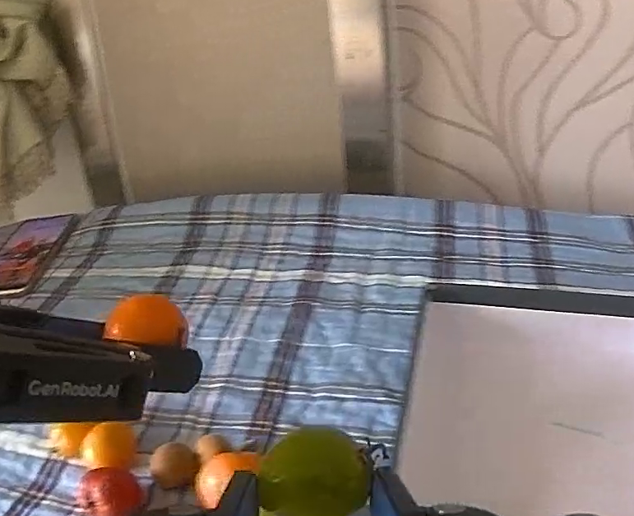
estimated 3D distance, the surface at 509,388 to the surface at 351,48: 39 cm.
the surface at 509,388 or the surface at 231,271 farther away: The surface at 231,271.
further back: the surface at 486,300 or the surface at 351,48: The surface at 351,48.
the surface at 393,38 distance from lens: 64 cm.
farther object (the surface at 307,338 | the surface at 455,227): The surface at 455,227.
